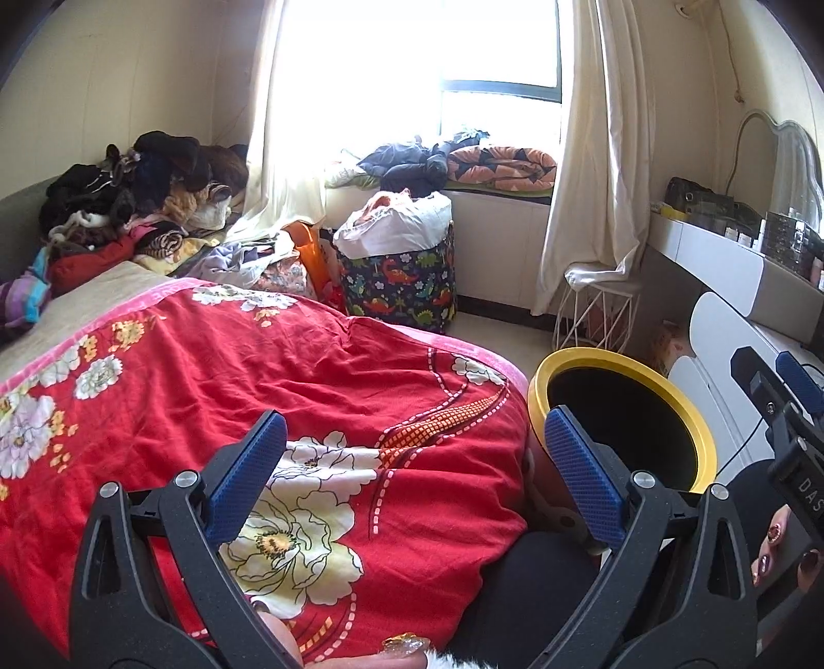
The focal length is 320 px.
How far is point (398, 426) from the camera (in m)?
0.303
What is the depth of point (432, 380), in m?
0.374
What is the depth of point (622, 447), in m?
0.393
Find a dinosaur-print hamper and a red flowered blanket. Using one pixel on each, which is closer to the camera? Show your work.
Dinosaur-print hamper: pixel (399, 288), depth ≈ 126.7 cm
Red flowered blanket: pixel (393, 493), depth ≈ 23.2 cm
Depths: 23.2 < 126.7
Closer to the camera: red flowered blanket
